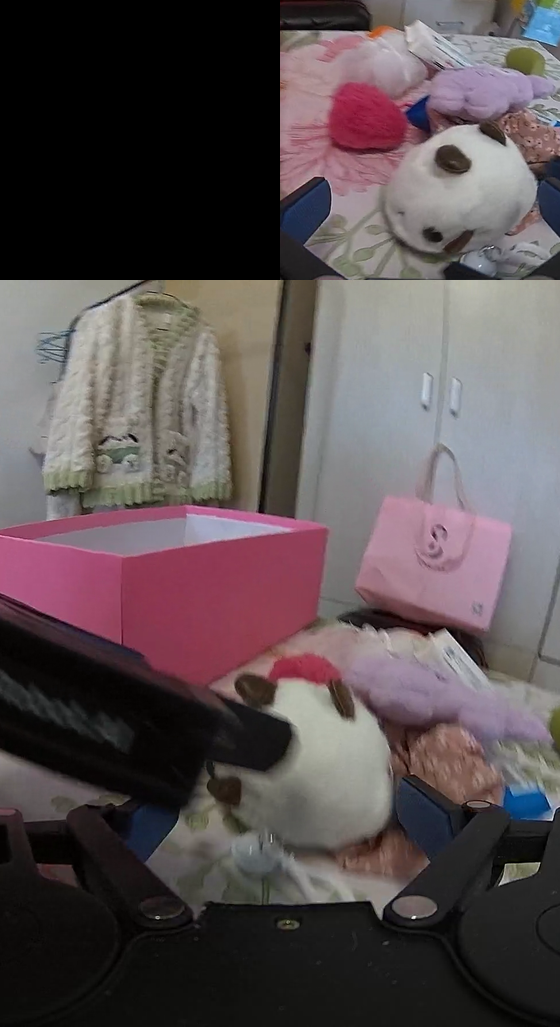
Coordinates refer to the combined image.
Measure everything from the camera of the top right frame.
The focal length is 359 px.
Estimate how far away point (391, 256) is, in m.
0.191
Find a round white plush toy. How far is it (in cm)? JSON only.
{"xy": [460, 191], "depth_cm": 16.6}
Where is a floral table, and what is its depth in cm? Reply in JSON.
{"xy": [350, 234], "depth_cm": 19.9}
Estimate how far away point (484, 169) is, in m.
0.174
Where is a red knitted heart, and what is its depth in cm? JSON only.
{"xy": [366, 116], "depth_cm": 25.2}
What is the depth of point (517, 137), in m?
0.235
